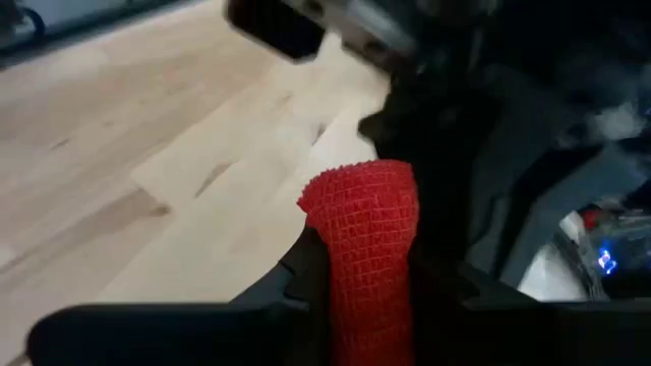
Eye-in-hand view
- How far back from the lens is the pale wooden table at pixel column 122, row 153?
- It's 0.230m away.
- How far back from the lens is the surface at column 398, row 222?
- It's 0.085m away.
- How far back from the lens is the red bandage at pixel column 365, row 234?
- It's 0.084m away.
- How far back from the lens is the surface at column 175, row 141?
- It's 0.258m away.
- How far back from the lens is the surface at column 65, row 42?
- It's 0.236m away.
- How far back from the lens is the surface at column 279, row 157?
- It's 0.317m away.
